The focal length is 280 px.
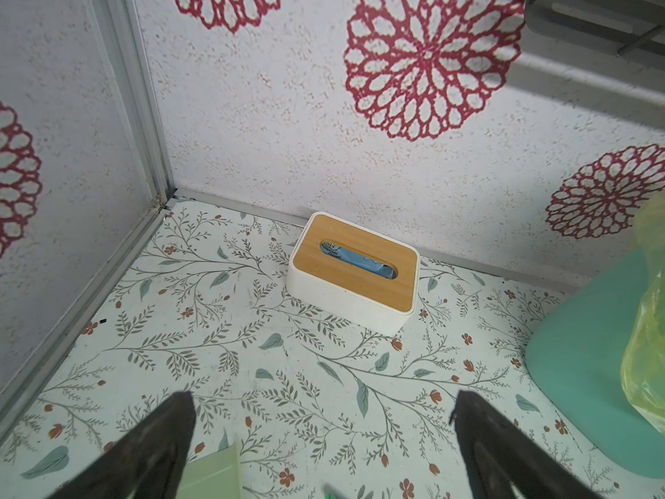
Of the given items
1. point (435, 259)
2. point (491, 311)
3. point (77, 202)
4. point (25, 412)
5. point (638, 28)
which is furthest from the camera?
point (435, 259)

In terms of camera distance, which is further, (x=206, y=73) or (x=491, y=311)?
(x=491, y=311)

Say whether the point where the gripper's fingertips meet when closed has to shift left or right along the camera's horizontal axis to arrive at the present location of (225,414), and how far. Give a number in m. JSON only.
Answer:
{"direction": "left", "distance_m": 0.114}

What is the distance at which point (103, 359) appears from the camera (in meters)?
0.31

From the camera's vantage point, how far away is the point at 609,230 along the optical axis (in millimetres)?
506

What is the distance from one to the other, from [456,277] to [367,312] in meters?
0.22

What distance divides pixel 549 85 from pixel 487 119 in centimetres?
7.3

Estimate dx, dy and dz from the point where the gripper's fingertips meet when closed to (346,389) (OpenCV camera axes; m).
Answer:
(0.020, 0.112, 0.254)

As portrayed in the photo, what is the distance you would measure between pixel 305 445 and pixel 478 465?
0.27 m

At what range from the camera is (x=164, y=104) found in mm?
426

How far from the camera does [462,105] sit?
0.39 metres

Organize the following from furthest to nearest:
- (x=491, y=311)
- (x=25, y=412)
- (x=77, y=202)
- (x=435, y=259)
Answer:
(x=435, y=259), (x=491, y=311), (x=77, y=202), (x=25, y=412)

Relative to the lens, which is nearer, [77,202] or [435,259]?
[77,202]

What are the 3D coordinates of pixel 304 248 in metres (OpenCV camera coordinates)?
(-0.041, -0.002, 0.398)

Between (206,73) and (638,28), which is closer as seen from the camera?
(638,28)

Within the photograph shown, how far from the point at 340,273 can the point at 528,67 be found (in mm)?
335

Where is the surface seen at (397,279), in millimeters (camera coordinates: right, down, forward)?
(91, 39, 398)

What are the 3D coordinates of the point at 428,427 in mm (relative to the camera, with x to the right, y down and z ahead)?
(115, 201, 342)

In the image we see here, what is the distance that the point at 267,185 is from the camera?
0.51 meters

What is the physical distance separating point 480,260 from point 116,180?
0.67m

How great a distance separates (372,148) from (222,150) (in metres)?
0.25

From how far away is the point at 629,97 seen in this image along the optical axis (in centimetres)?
36.4

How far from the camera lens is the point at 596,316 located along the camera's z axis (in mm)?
325

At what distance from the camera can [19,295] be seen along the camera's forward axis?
308 millimetres

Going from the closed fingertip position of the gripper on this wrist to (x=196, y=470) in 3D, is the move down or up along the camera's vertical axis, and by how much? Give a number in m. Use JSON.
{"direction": "down", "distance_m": 0.151}

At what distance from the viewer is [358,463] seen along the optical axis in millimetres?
304

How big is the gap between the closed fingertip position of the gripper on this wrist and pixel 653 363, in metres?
0.26
